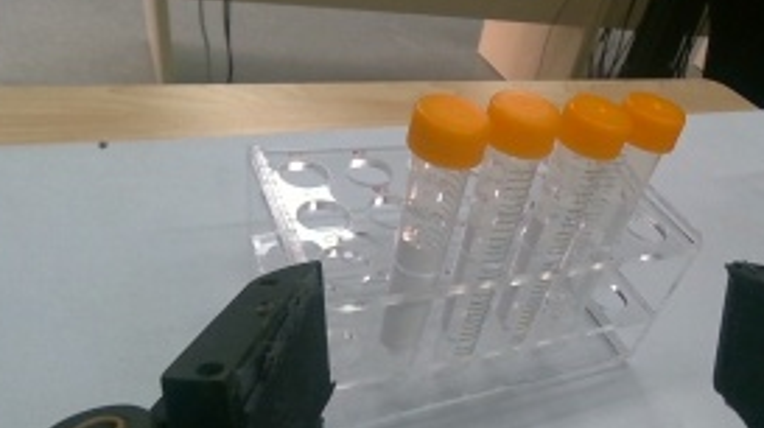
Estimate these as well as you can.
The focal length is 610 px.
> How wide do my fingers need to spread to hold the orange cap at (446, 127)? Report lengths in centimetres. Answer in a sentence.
Measured across, the orange cap at (446, 127) comes to 1.9 cm.
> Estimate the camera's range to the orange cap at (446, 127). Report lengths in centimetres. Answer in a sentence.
The depth of the orange cap at (446, 127) is 15.3 cm.
